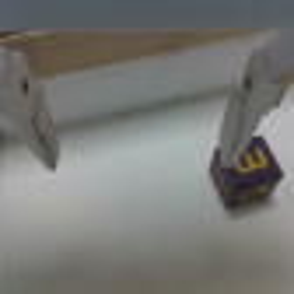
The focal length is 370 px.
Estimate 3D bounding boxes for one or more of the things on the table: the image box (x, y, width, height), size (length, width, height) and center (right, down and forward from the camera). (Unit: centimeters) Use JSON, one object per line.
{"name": "purple letter cube", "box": [210, 136, 74, 70], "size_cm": [3.7, 3.5, 3.6], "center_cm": [6.9, 2.0, 26.5]}

